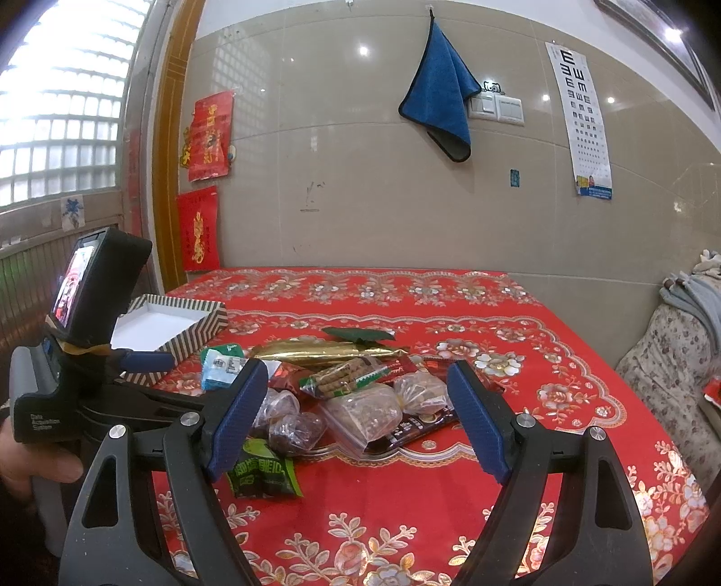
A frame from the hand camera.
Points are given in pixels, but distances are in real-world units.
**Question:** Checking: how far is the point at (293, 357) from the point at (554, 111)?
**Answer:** 0.905 meters

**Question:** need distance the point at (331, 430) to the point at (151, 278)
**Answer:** 0.820 meters

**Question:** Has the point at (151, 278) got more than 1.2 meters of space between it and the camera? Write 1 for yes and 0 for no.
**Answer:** 0

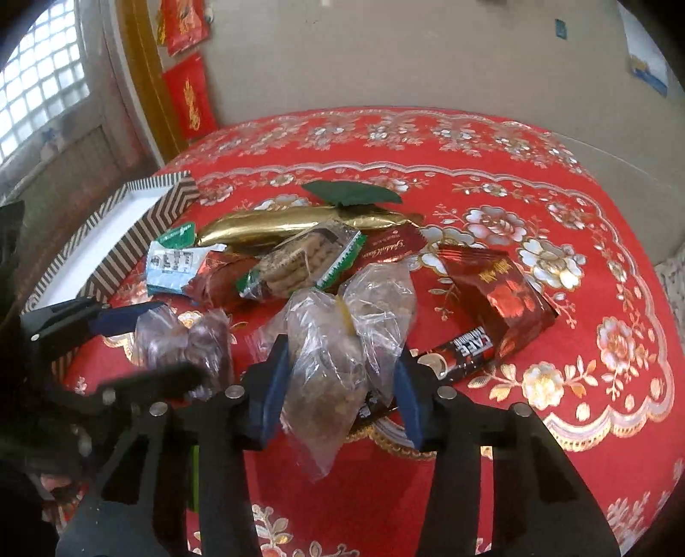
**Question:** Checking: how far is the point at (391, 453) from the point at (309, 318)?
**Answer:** 0.075 meters

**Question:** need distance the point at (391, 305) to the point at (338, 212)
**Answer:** 0.100 meters

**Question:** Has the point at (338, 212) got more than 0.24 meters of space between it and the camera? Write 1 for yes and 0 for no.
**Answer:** 0

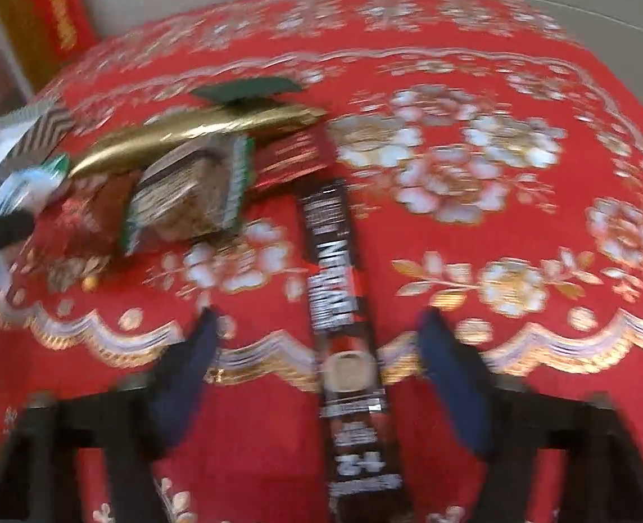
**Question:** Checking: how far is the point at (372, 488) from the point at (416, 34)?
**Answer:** 0.354 meters

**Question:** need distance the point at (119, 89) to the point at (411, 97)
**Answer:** 0.306 meters

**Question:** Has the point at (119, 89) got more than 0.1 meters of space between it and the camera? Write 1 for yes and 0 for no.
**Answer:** 1

